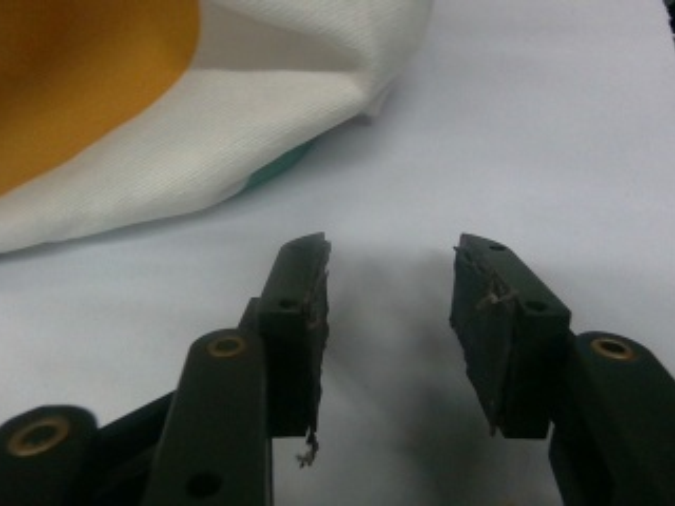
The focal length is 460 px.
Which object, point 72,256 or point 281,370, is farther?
point 72,256

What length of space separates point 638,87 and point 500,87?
0.150ft

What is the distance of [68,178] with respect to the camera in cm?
12.2

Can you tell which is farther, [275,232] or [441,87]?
[441,87]

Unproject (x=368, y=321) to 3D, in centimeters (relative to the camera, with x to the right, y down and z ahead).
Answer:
(0.8, 1.8, 12.1)

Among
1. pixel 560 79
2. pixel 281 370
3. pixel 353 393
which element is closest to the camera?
pixel 281 370

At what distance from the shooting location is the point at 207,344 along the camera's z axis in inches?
2.74

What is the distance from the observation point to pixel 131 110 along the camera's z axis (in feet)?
0.401

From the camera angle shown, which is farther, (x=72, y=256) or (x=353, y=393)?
(x=72, y=256)

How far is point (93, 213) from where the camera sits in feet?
0.400

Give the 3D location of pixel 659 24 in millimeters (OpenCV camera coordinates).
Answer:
(123, -87, 172)

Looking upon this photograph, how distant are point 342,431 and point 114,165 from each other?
0.291 ft

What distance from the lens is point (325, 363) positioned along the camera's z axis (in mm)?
117

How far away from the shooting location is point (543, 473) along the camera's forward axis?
0.101 metres

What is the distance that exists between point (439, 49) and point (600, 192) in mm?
83

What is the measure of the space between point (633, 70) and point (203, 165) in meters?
0.152

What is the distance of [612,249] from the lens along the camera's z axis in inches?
5.02

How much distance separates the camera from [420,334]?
0.390 feet

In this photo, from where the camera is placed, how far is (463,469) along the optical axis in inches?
4.05

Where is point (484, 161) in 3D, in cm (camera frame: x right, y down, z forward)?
(4.7, -3.0, 14.7)

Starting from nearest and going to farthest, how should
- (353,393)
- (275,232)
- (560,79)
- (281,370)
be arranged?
(281,370) < (353,393) < (275,232) < (560,79)

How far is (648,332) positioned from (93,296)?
0.150m

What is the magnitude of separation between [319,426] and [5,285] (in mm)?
101
